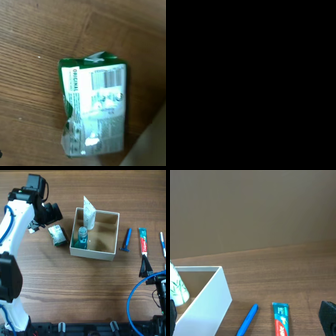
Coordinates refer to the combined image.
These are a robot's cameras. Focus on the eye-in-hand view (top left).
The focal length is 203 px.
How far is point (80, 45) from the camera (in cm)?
18.3
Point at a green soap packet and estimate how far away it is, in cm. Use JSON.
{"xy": [93, 112], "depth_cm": 17.0}
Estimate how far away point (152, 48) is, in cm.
19.5
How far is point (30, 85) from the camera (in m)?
0.186
